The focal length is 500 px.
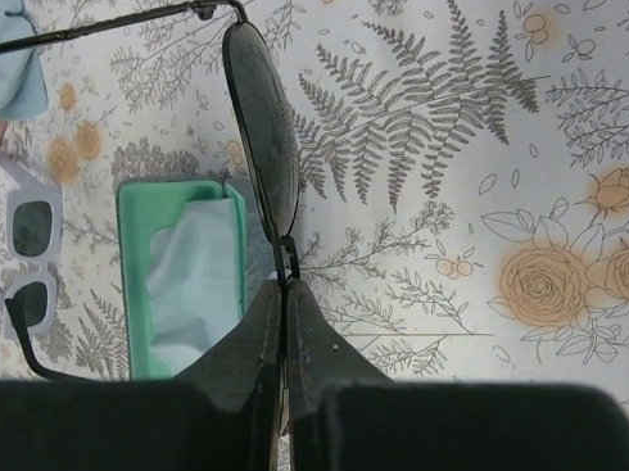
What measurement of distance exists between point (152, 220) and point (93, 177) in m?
0.106

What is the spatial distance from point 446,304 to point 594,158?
4.07 inches

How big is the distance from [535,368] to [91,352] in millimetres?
364

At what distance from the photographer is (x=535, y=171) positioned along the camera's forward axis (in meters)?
0.244

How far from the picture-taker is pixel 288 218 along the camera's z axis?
140 mm

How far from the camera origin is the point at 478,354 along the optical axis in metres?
0.278

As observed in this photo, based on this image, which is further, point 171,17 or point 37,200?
point 37,200

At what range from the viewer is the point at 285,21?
0.937 ft

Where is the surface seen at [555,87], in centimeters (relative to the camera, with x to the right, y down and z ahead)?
(11.0, -6.7, 23.3)

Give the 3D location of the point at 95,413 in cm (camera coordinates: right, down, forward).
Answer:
(-1.4, 1.1, 3.1)

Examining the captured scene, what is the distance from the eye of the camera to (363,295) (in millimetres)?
303

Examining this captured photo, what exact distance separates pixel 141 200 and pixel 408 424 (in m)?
0.302

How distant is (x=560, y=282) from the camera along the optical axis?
251 mm

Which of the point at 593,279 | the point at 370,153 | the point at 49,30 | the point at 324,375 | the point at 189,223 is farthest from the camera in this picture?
the point at 49,30

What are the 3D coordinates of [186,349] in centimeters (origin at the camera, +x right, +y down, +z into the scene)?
(-8.7, 7.8, 33.9)

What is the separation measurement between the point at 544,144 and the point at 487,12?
68 millimetres

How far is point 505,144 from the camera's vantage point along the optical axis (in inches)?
9.76

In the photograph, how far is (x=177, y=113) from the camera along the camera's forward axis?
0.337m

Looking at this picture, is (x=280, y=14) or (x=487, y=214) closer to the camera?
(x=487, y=214)

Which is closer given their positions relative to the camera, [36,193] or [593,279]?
[593,279]

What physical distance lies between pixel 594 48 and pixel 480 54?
0.048 m

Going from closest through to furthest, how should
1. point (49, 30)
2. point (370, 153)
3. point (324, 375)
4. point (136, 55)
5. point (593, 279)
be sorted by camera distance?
point (324, 375) < point (593, 279) < point (370, 153) < point (136, 55) < point (49, 30)

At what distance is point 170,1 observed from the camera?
0.320m
